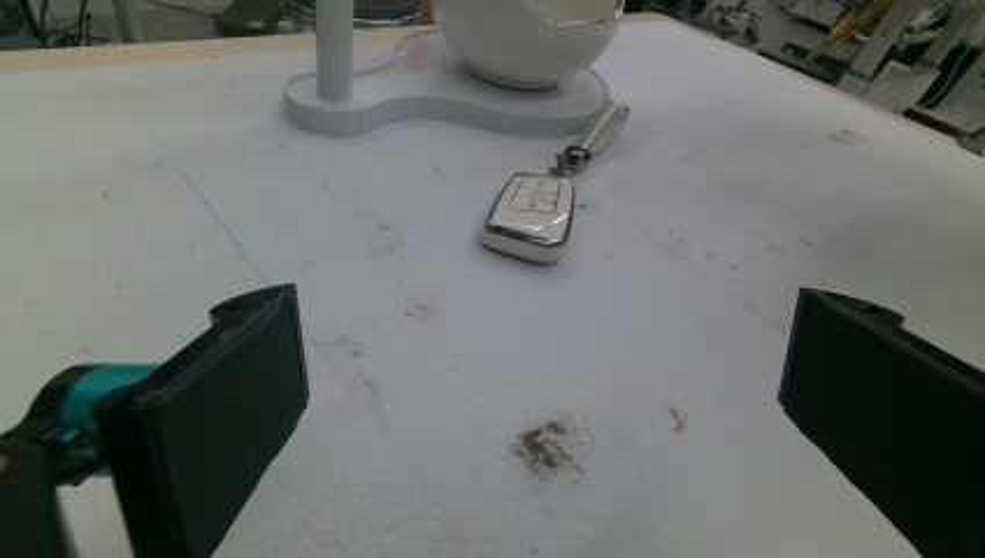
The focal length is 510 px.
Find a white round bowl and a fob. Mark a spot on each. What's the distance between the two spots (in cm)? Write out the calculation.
White round bowl: at (528, 43), depth ≈ 31.5 cm
Fob: at (528, 224), depth ≈ 23.5 cm
Gap across the image ≈ 12.2 cm
Depth gap = 31.5 - 23.5 = 8.0 cm
Distance = √(gap across the image² + depth gap²) = √(12.2² + 8.0²) = 14.6 cm
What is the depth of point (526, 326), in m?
0.21
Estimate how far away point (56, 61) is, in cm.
29.6
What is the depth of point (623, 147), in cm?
35.6
